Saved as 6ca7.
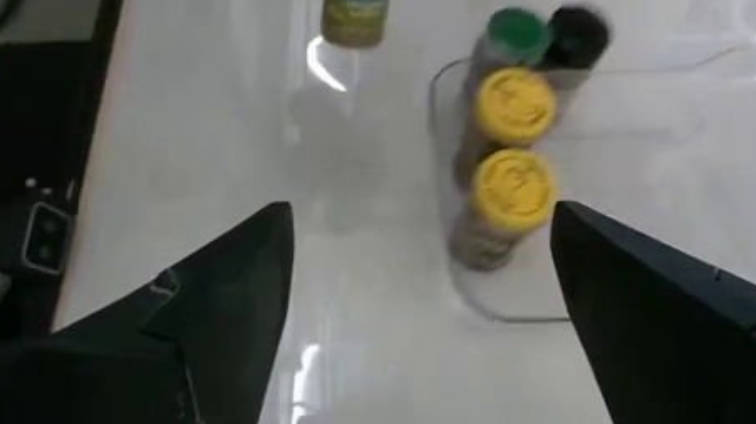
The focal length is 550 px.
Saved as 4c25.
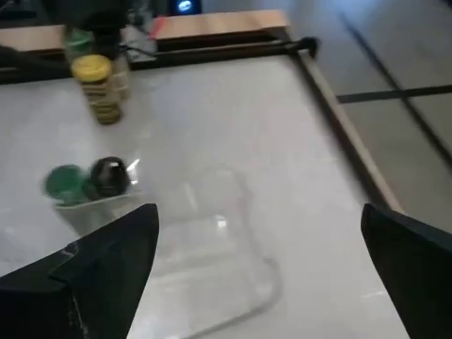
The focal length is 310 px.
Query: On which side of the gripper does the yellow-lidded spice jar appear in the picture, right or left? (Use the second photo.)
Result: left
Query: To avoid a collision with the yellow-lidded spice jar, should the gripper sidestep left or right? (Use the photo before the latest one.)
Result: left
